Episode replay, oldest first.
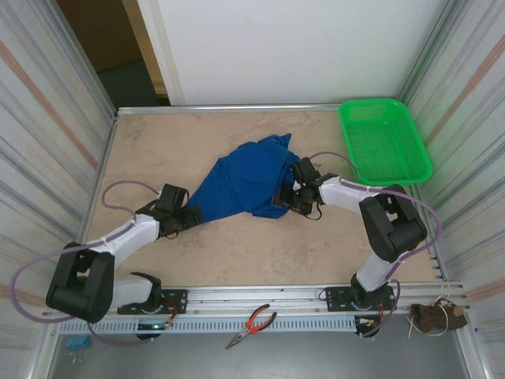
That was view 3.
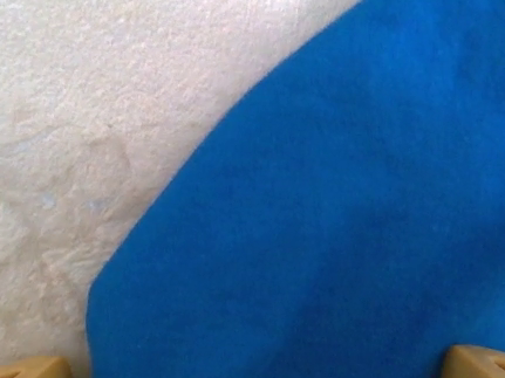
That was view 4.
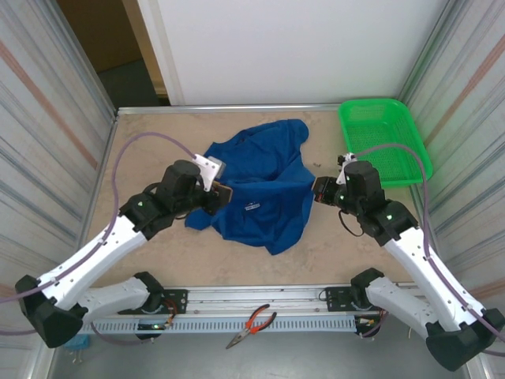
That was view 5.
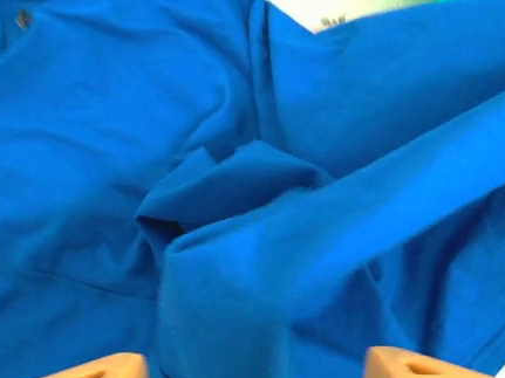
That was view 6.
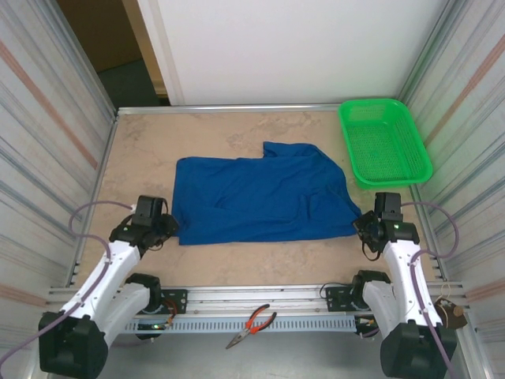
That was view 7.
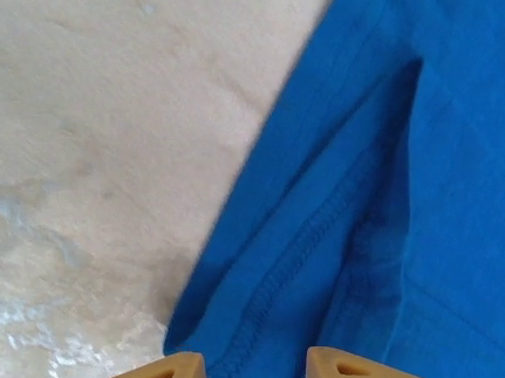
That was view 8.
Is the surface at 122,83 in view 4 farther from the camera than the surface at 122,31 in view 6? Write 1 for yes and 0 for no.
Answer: 0
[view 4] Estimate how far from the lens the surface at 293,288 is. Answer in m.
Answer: Roughly 0.09m
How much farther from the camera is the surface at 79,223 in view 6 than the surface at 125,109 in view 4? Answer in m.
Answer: 0.22m
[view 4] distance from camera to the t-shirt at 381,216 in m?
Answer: Roughly 0.10m
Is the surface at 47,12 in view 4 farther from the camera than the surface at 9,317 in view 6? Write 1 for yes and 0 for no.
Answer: 0
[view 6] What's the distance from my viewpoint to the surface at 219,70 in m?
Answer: Roughly 0.40m
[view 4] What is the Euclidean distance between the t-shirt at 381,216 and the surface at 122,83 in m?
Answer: Roughly 0.06m
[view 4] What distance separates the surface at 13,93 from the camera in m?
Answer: Roughly 0.09m
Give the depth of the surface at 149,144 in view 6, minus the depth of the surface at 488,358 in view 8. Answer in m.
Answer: 0.18m
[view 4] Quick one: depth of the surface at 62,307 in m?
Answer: Roughly 0.09m
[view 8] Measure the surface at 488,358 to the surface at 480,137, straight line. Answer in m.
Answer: Roughly 0.09m
